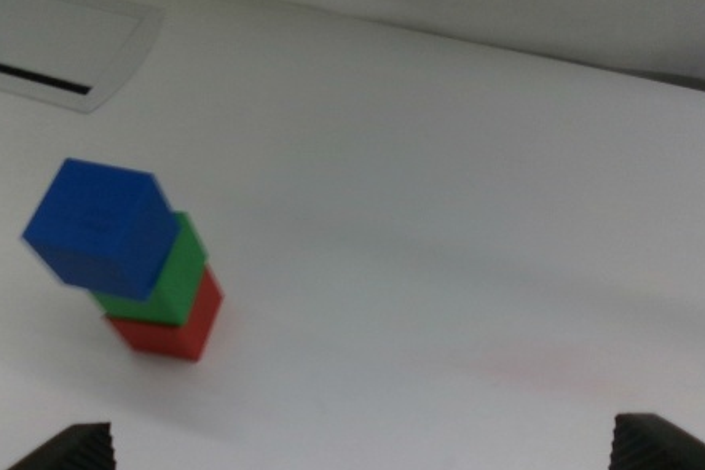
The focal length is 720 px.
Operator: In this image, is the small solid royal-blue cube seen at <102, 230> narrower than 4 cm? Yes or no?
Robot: no
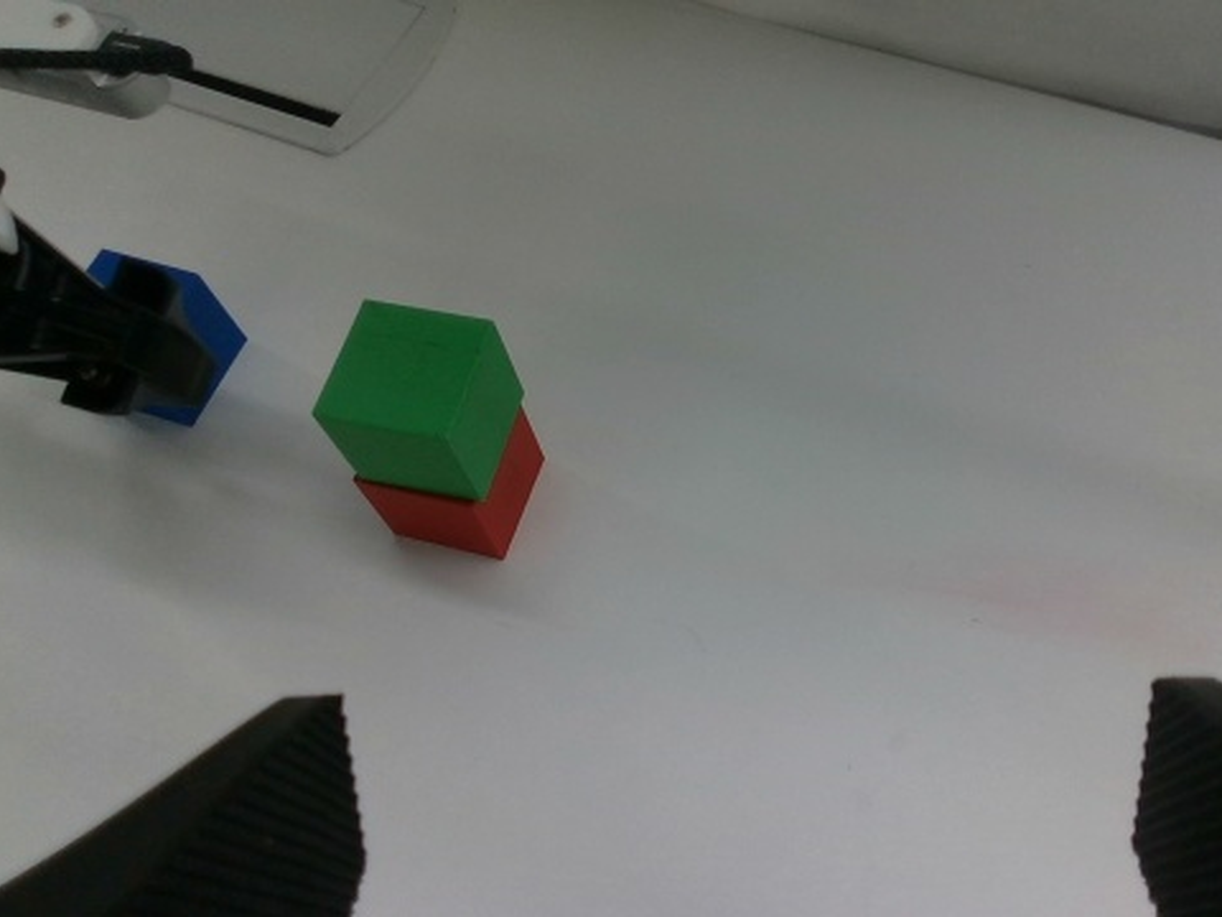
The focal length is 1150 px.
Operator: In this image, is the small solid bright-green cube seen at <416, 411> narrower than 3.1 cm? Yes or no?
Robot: no
